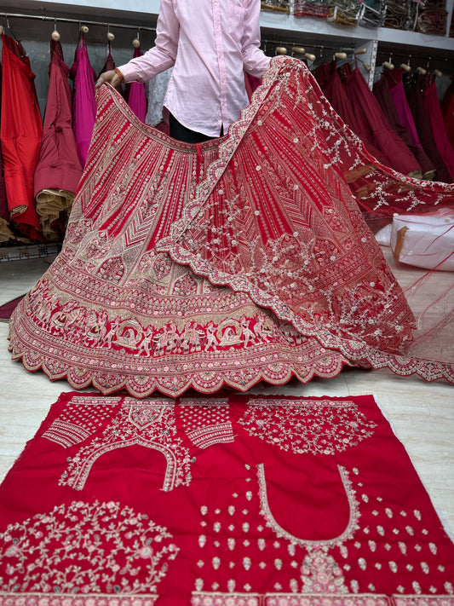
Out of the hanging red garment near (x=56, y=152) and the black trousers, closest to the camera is the black trousers.
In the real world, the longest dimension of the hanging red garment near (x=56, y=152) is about 3.5 feet.
